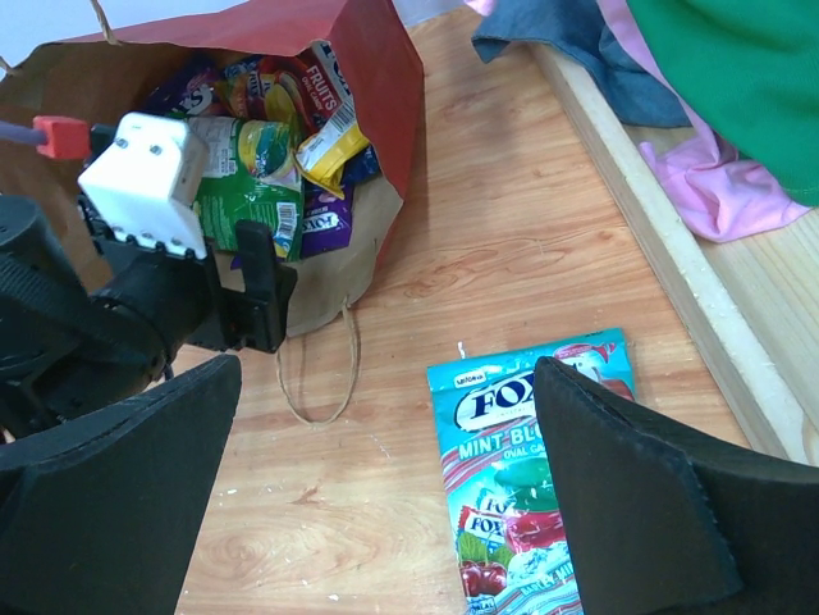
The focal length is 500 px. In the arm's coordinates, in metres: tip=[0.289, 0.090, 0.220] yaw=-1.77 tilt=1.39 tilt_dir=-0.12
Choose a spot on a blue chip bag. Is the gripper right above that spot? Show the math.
Blue chip bag: pixel (504, 513)
Going straight down, the gripper lands at: (519, 473)
Error right in the image: about -0.012 m
Error up in the image: about -0.022 m
Image right, in the arm's axes = (cos(yaw), sin(yaw)) = (cos(-1.77), sin(-1.77)) = (-0.198, -0.980)
Image up, in the arm's axes = (-sin(yaw), cos(yaw)) = (0.980, -0.198)
Move = error right * image right + error up * image up = -0.012 * (-0.198, -0.980) + (-0.022) * (0.980, -0.198) = (-0.019, 0.016) m
Goal = tip + move = (0.289, 0.090) + (-0.019, 0.016) = (0.270, 0.106) m
Distance to move = sqrt((-0.019)^2 + 0.016^2) = 0.025 m
Lined up (within 0.02 m)? 0.025 >= 0.02, so no
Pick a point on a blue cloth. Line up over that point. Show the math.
Blue cloth: pixel (572, 26)
Going straight down, the gripper lands at: (519, 473)
Error right in the image: about 0.087 m
Error up in the image: about 0.316 m
Image right, in the arm's axes = (cos(yaw), sin(yaw)) = (cos(-1.77), sin(-1.77)) = (-0.198, -0.980)
Image up, in the arm's axes = (-sin(yaw), cos(yaw)) = (0.980, -0.198)
Move = error right * image right + error up * image up = 0.087 * (-0.198, -0.980) + 0.316 * (0.980, -0.198) = (0.292, -0.148) m
Goal = tip + move = (0.289, 0.090) + (0.292, -0.148) = (0.581, -0.058) m
Distance to move = sqrt(0.292^2 + (-0.148)^2) = 0.327 m
Lined up before the move (within 0.02 m)? 0.327 >= 0.02, so no
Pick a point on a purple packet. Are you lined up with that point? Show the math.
Purple packet: pixel (328, 214)
Going straight down, the gripper lands at: (519, 473)
Error right in the image: about -0.155 m
Error up in the image: about 0.246 m
Image right, in the arm's axes = (cos(yaw), sin(yaw)) = (cos(-1.77), sin(-1.77)) = (-0.198, -0.980)
Image up, in the arm's axes = (-sin(yaw), cos(yaw)) = (0.980, -0.198)
Move = error right * image right + error up * image up = -0.155 * (-0.198, -0.980) + 0.246 * (0.980, -0.198) = (0.272, 0.103) m
Goal = tip + move = (0.289, 0.090) + (0.272, 0.103) = (0.561, 0.193) m
Distance to move = sqrt(0.272^2 + 0.103^2) = 0.291 m
Lined up (within 0.02 m)? 0.291 >= 0.02, so no
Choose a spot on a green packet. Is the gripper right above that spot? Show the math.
Green packet: pixel (251, 180)
Going straight down, the gripper lands at: (519, 473)
Error right in the image: about -0.207 m
Error up in the image: about 0.265 m
Image right, in the arm's axes = (cos(yaw), sin(yaw)) = (cos(-1.77), sin(-1.77)) = (-0.198, -0.980)
Image up, in the arm's axes = (-sin(yaw), cos(yaw)) = (0.980, -0.198)
Move = error right * image right + error up * image up = -0.207 * (-0.198, -0.980) + 0.265 * (0.980, -0.198) = (0.301, 0.150) m
Goal = tip + move = (0.289, 0.090) + (0.301, 0.150) = (0.590, 0.240) m
Distance to move = sqrt(0.301^2 + 0.150^2) = 0.336 m
Lined up (within 0.02 m)? 0.336 >= 0.02, so no
